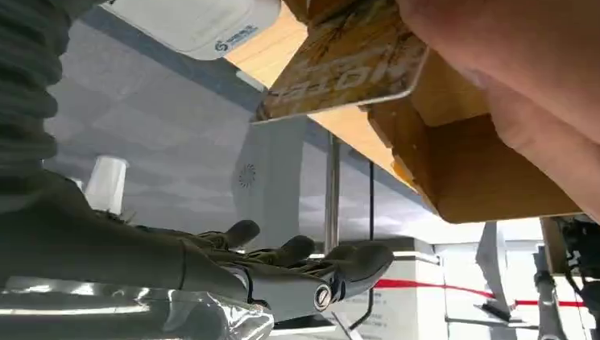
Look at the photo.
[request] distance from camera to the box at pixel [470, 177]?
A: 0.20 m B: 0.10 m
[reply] A
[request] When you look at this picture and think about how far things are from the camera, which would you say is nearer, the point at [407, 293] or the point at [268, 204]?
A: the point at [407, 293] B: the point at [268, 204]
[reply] B
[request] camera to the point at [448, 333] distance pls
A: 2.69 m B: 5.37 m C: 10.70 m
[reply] B
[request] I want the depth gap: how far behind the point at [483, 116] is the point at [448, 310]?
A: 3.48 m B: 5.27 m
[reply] B
